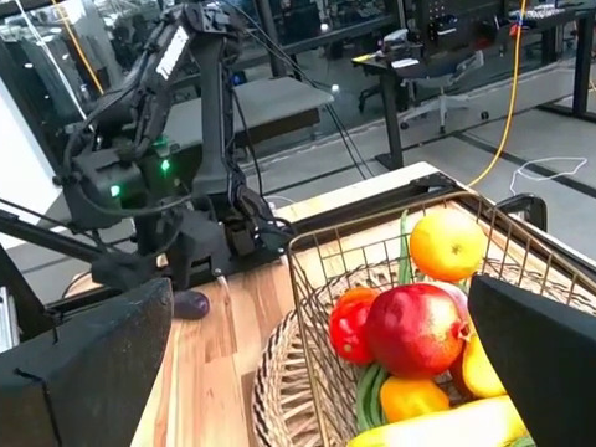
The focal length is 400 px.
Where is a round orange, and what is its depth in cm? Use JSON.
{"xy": [447, 243], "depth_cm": 40.2}
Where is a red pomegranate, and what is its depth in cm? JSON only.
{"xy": [417, 324], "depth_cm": 31.9}
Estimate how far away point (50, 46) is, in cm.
317.5
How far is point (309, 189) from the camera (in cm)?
290.0
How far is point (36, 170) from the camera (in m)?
3.371
